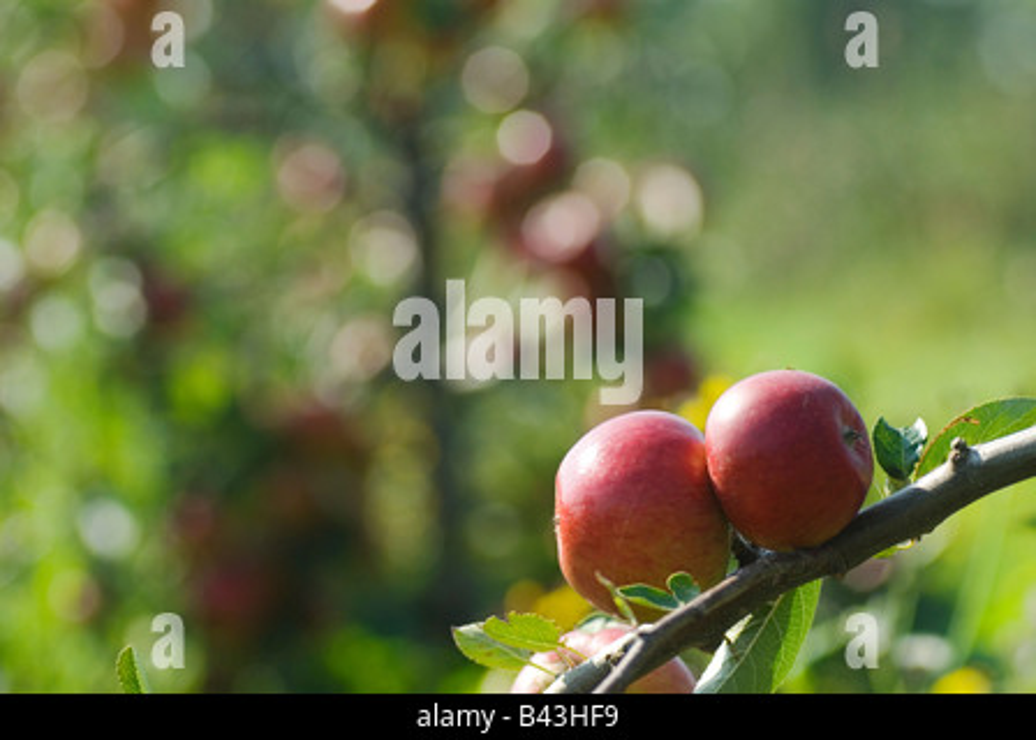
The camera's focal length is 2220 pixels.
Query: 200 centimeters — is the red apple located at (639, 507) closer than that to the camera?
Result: Yes.
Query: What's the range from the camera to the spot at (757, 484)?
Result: 84.0 centimeters.
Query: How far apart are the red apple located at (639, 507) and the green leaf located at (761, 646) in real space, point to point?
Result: 7.4 centimeters.
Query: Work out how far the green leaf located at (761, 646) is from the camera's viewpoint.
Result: 83.2 centimeters.
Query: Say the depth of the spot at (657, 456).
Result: 87.0 centimeters.
